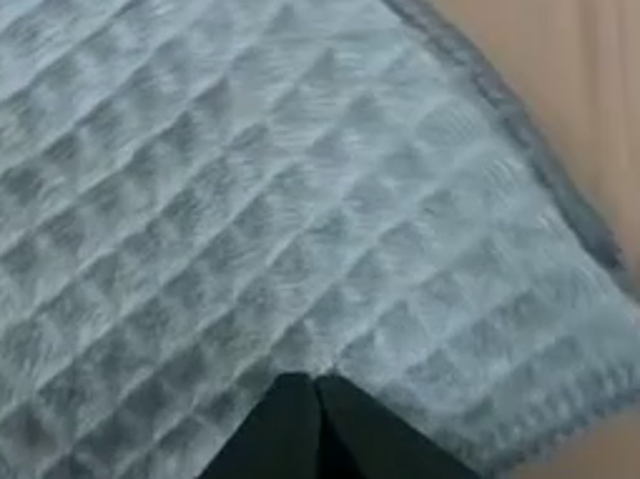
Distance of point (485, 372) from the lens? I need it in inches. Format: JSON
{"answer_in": 4.5}
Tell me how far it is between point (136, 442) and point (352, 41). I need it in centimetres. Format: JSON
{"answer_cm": 6.5}
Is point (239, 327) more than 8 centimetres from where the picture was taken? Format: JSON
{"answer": true}
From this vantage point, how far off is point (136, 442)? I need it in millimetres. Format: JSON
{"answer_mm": 105}
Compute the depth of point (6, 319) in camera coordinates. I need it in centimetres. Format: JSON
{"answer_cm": 10.3}
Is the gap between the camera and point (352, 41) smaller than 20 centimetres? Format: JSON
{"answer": true}
